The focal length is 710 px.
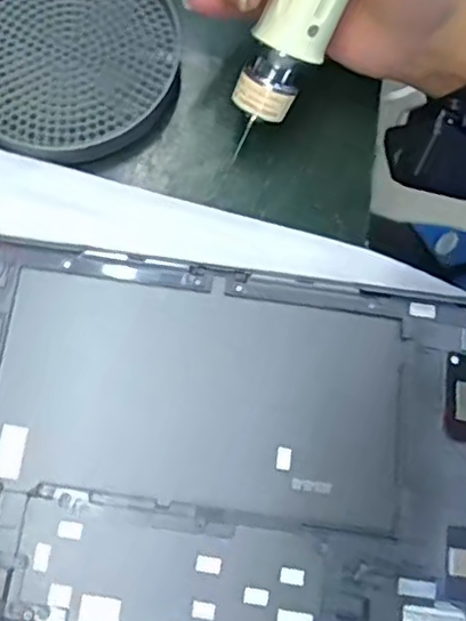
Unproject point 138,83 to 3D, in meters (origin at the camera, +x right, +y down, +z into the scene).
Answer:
(-0.047, -0.113, 0.340)

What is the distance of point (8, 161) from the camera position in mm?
329

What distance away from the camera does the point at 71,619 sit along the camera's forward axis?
0.303 m

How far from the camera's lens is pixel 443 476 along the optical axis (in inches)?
12.74

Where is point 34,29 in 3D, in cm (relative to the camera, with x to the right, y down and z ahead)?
(-10.2, -14.4, 34.4)

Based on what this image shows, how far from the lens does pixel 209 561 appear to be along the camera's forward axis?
0.312 metres

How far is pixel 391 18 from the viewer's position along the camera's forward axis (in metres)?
0.303

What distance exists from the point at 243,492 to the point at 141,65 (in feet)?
0.679

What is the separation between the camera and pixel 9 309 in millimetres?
322

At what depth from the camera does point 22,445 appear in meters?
0.314

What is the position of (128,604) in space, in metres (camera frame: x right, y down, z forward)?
(-0.043, 0.117, 0.307)

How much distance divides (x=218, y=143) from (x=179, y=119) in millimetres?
23

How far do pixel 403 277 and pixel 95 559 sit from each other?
0.603 feet

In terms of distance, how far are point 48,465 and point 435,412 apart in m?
0.170

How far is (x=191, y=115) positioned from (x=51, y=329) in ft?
0.411

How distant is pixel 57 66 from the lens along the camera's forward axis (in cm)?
34.1

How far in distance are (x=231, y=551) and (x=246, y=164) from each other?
173 mm

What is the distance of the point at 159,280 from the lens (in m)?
0.328
